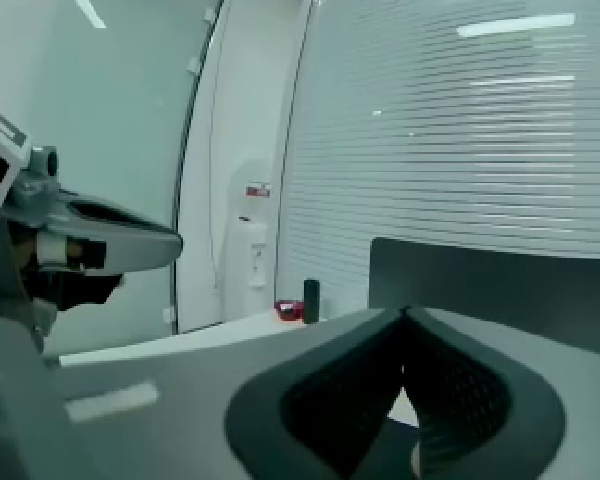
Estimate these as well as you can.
Under 130 cm from the camera, point [321, 230]?
Options: Yes | No
Yes
How far into the scene is point [563, 265], counting from the camera?
Options: 12.0 cm | 35.0 cm | 20.5 cm
35.0 cm
Depth estimate for point [273, 106], please.
Options: 147.7 cm | 218.7 cm | 323.9 cm
218.7 cm
For my depth test, please say which of point [162, 58] and point [575, 189] is the farther object.
Options: point [162, 58] | point [575, 189]
point [162, 58]
Estimate depth: point [500, 10].
Options: 37.9 cm | 126.6 cm | 69.2 cm | 231.4 cm
37.9 cm
